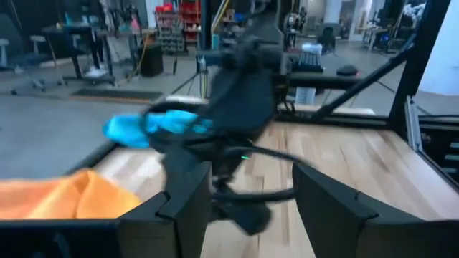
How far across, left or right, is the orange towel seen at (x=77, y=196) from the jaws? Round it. About 26 centimetres to the left, I think.
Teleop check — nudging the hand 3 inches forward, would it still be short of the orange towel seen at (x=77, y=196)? yes
